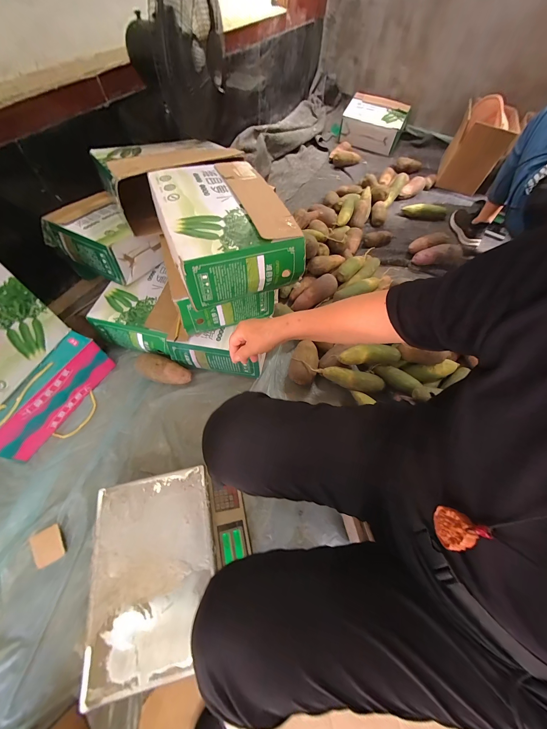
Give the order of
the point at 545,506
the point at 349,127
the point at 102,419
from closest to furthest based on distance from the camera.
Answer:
the point at 545,506
the point at 102,419
the point at 349,127

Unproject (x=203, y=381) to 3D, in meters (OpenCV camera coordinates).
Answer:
(-0.226, 0.054, 0.838)

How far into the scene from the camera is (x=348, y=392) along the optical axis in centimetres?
82.3

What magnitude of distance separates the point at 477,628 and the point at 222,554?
444mm

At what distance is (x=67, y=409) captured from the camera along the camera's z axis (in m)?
0.741

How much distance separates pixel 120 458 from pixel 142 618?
0.350 metres

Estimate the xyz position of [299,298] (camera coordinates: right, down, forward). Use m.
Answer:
(0.097, -0.242, 0.958)

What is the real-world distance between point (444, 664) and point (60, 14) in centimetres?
174.9

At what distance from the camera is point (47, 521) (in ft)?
2.008

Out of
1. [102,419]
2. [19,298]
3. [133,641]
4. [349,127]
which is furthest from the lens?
[349,127]

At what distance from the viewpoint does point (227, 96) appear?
132.5 centimetres

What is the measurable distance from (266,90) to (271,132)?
279 mm

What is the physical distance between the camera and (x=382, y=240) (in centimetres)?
118.4

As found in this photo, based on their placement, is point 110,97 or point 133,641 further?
point 110,97

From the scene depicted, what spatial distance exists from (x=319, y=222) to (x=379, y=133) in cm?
108.1

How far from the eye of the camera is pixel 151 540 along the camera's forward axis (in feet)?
1.744

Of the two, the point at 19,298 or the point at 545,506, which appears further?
the point at 19,298

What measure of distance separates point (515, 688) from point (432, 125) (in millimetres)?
2478

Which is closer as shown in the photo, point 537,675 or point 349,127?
point 537,675

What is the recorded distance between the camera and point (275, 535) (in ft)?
2.067

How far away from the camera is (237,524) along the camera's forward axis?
61.0cm

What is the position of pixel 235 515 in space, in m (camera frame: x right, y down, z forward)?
(-0.090, 0.358, 0.618)

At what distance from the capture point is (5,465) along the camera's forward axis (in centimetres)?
68.9
